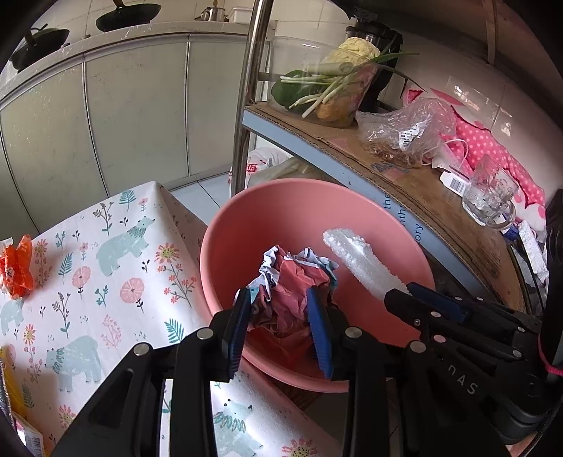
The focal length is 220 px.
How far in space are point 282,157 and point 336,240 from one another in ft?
2.538

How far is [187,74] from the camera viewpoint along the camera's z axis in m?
0.590

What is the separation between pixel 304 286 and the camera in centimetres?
13.7

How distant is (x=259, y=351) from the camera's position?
0.389 ft

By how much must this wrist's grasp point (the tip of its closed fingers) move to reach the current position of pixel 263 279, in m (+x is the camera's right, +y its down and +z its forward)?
(-0.010, -0.010, 0.003)

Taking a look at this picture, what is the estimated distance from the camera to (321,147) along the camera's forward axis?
0.300 metres

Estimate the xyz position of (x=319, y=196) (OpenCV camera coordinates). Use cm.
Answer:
(4.9, -5.3, 26.2)

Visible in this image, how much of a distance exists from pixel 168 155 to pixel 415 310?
97.5 centimetres

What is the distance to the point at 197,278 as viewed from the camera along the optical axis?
0.505 feet

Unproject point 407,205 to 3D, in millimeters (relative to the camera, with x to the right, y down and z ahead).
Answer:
(158, -42, 234)

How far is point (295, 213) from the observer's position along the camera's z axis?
0.269 metres

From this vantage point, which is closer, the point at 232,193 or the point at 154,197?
the point at 154,197

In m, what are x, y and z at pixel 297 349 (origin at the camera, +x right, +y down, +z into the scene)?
(0.013, 0.078, 0.140)

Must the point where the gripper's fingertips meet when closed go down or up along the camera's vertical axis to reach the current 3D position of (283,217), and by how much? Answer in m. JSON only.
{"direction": "up", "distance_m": 0.061}

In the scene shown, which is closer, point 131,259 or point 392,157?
point 131,259

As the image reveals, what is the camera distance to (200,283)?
0.501 feet

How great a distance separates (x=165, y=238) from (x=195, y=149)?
863mm

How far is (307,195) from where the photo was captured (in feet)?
0.850

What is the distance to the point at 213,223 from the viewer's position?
6.95 inches

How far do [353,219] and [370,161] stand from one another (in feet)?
0.298

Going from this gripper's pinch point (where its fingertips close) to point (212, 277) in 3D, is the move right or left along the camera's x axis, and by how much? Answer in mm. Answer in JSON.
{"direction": "left", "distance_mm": 47}

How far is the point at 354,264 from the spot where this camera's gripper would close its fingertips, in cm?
8.1

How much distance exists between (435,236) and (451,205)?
76mm

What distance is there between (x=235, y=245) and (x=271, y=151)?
2.542ft

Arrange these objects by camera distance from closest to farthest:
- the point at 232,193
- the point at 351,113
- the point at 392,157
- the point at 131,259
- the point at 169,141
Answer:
the point at 131,259 < the point at 392,157 < the point at 351,113 < the point at 232,193 < the point at 169,141

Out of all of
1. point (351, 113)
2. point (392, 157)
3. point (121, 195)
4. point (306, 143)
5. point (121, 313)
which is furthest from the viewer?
point (351, 113)
